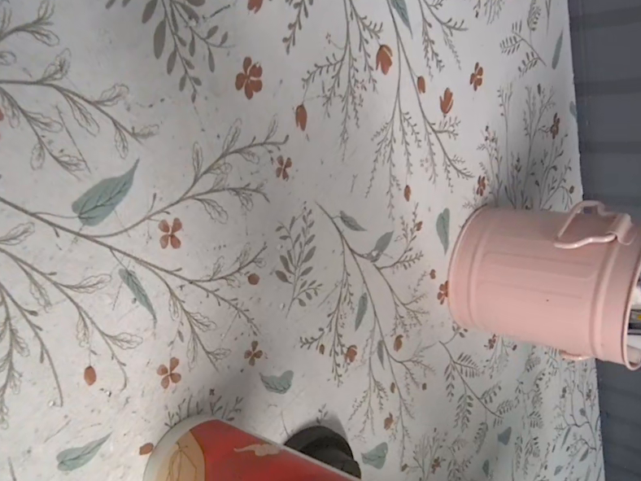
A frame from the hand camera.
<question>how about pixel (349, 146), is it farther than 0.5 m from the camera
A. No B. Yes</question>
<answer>A.</answer>
